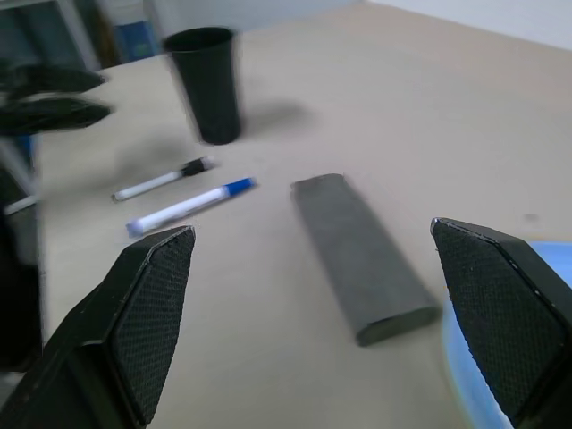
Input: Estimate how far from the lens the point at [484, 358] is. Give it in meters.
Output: 0.077m
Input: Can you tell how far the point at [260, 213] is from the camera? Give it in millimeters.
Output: 337mm
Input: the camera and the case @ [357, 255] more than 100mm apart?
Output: yes
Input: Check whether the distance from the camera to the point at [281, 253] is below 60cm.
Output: yes
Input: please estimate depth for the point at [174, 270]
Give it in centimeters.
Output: 8.6cm
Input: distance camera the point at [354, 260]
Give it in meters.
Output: 0.262m
